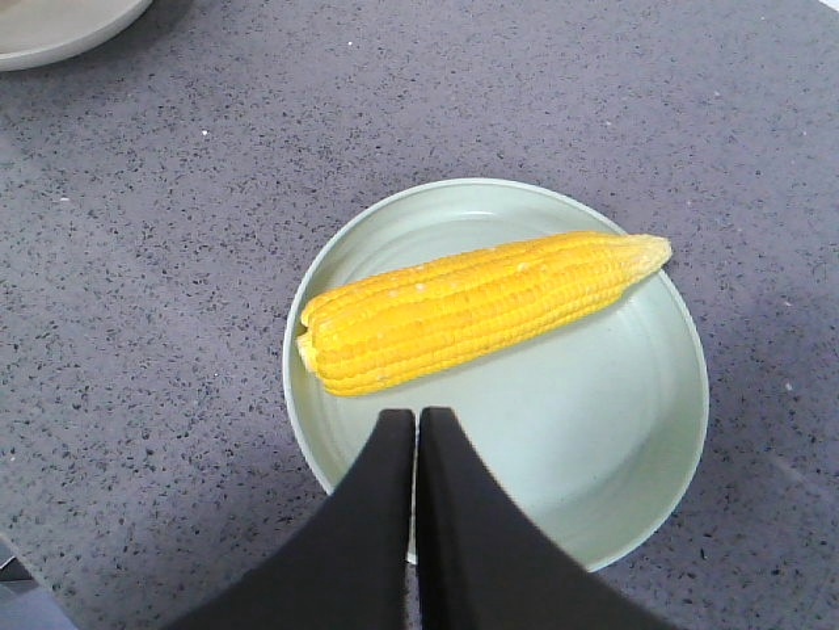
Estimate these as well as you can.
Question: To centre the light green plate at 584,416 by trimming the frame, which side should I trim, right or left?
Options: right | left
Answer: left

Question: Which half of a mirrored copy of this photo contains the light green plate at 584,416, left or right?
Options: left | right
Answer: left

